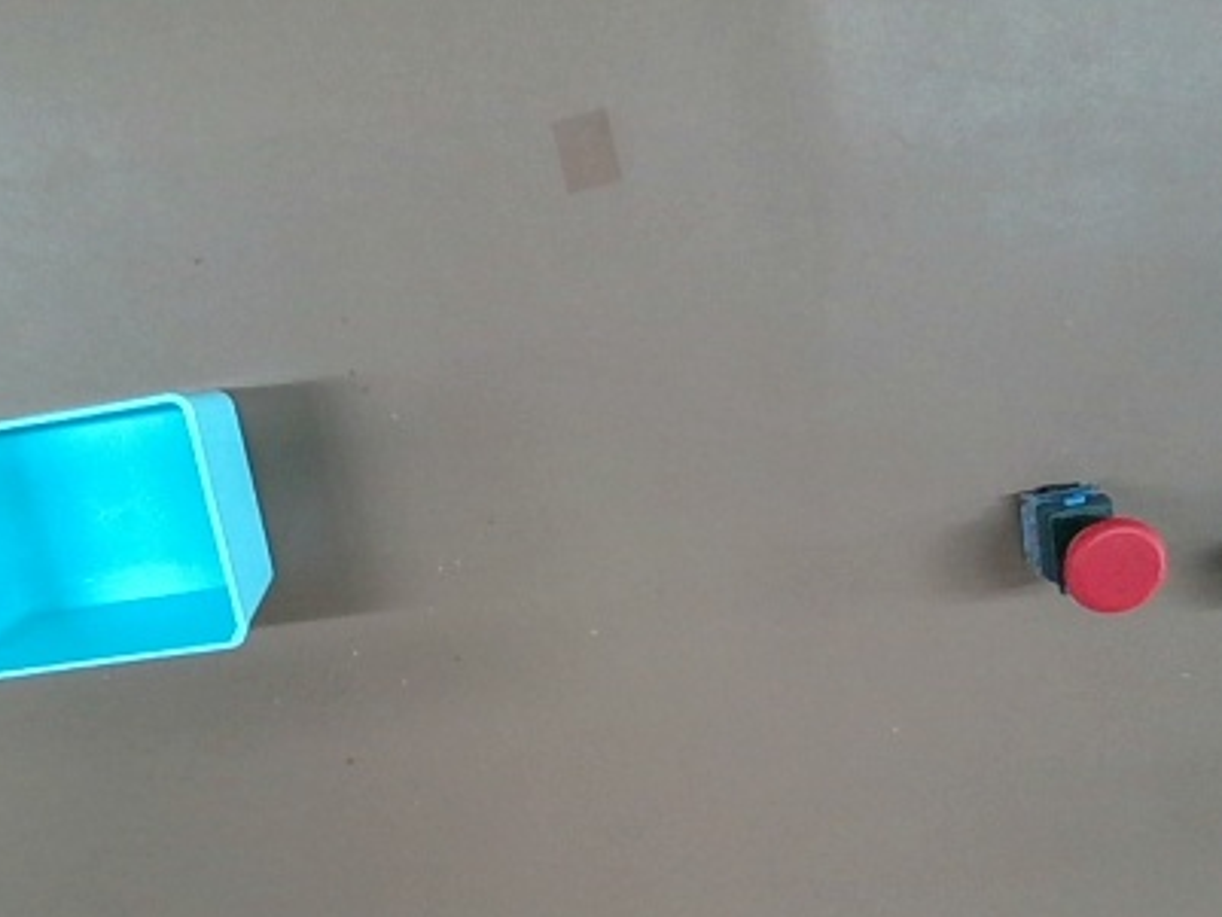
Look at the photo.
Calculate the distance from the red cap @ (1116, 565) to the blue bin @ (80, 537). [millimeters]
Roughly 457 mm
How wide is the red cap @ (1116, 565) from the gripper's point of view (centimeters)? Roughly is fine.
Roughly 4 cm
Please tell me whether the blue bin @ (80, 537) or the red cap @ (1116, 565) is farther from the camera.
The blue bin
